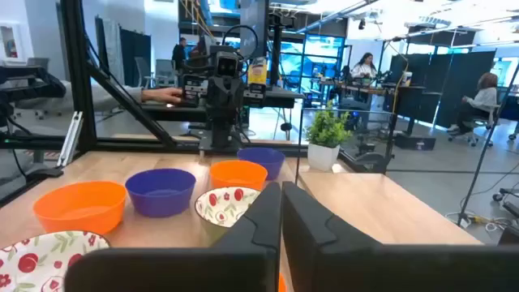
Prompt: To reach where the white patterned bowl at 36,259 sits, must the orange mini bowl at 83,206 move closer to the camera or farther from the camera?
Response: Closer.

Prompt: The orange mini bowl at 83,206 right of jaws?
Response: No.

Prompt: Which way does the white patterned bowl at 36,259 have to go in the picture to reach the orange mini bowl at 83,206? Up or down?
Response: Up.

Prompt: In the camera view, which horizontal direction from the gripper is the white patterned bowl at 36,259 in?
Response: Left.

